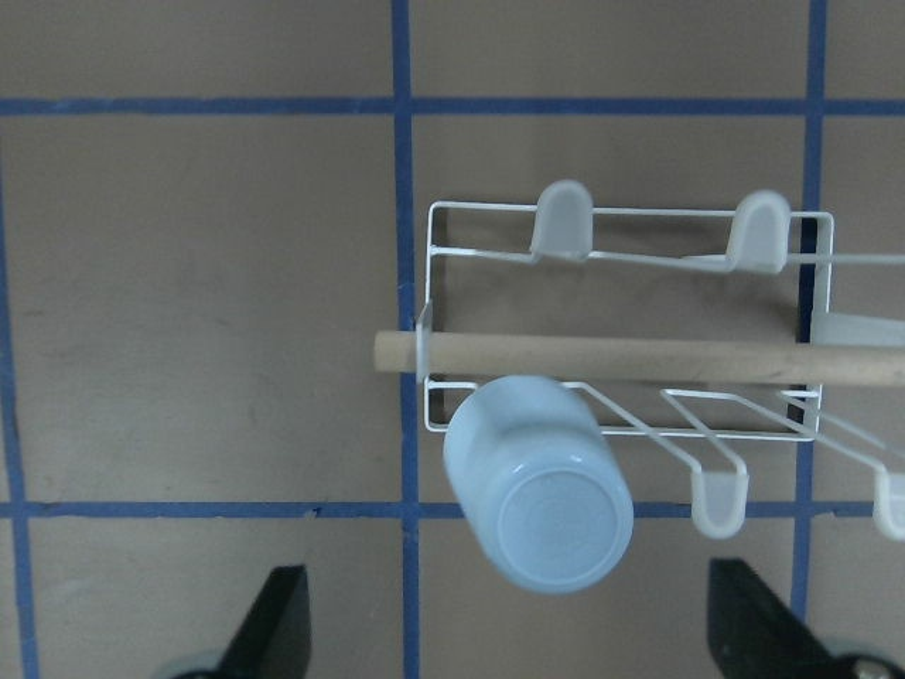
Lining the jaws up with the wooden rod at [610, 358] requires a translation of 3.9cm to the right and 4.5cm up.
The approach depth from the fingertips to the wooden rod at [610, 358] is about 6.2cm.
